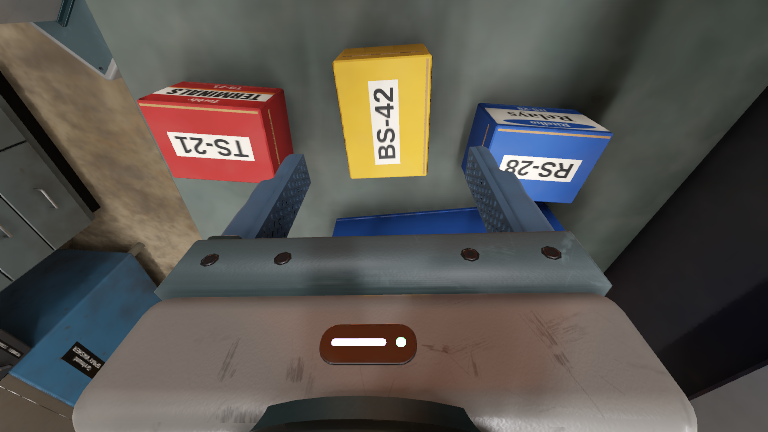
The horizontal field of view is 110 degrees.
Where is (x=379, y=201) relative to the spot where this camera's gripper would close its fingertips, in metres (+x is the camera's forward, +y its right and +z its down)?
(0.151, -0.006, 0.013)

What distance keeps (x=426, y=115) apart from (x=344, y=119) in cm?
5.9

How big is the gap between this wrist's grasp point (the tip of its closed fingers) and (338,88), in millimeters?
70

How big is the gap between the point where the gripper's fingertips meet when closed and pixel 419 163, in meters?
0.07

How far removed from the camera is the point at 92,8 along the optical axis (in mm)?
206

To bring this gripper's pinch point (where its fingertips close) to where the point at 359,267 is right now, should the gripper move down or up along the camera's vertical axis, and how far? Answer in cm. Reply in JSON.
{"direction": "down", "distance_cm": 4.3}

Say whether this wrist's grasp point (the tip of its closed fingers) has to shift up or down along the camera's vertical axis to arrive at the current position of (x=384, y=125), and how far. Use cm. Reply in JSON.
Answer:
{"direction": "up", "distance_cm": 3.7}

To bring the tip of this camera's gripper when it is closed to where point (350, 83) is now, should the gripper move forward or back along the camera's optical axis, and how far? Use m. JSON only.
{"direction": "forward", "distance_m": 0.022}

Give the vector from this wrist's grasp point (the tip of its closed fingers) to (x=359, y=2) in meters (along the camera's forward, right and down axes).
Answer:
(0.039, -0.019, -0.127)

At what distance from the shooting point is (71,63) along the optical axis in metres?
1.06

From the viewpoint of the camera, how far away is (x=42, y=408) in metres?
1.20

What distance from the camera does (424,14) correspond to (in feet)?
0.67

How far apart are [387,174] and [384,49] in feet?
0.30

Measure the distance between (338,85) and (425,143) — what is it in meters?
0.07

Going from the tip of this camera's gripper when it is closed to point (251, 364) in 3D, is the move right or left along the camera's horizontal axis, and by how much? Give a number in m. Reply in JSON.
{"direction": "left", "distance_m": 0.026}

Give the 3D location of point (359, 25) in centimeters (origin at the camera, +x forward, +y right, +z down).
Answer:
(20.9, -1.9, -14.6)

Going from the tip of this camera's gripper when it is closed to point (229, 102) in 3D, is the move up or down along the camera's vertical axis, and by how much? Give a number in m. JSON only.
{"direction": "up", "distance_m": 0.054}

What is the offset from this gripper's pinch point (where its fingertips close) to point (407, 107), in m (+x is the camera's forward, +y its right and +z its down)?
(0.031, 0.015, -0.047)

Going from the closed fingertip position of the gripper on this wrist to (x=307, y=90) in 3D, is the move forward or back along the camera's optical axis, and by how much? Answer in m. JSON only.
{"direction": "forward", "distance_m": 0.078}

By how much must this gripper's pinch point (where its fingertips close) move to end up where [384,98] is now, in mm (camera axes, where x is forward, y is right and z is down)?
(27, -1, -51)
